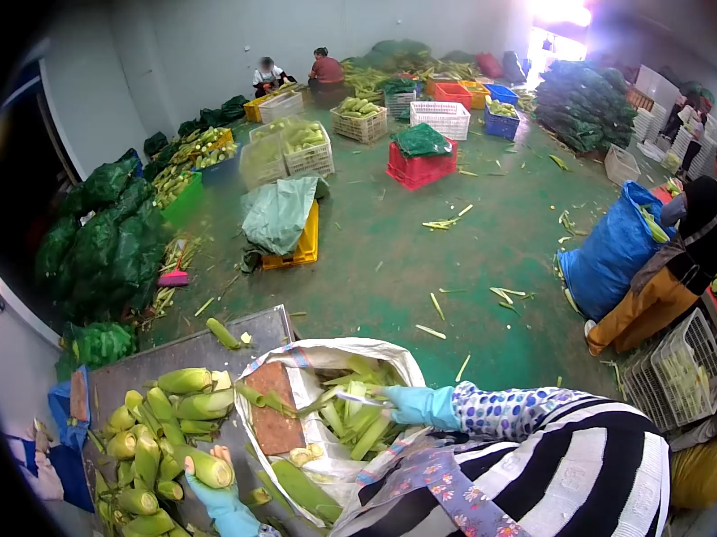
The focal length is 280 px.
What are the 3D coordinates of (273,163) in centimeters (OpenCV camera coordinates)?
(-85.1, -101.9, 248.9)

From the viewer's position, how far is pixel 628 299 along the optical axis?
95.7cm

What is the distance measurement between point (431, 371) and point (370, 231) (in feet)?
3.661

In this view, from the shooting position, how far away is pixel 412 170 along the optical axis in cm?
219.4

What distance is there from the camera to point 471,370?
4.565 ft

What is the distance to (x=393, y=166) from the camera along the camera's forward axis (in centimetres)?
237.7

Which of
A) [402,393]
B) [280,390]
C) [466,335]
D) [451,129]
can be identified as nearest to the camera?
[402,393]

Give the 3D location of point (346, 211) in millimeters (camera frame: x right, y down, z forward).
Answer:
(-101, -471, 2256)

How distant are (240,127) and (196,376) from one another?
5.534 meters

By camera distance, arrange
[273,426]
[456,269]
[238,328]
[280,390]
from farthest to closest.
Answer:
[456,269] > [238,328] > [280,390] > [273,426]

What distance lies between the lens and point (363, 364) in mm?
817

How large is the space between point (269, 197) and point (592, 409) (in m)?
2.073

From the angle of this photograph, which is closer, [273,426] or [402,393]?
[402,393]

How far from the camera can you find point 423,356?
147.7 cm

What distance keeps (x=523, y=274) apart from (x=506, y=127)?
2332 millimetres

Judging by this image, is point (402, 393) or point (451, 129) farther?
point (451, 129)

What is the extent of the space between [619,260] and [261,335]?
1.733 metres

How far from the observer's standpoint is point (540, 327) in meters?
1.438

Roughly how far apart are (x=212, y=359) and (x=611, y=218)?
2.102m

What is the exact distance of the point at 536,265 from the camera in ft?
5.604

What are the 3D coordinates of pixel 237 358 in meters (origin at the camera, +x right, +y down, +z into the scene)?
(-0.365, 0.263, 0.729)

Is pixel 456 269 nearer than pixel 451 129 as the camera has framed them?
Yes

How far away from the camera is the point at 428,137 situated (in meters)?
2.262
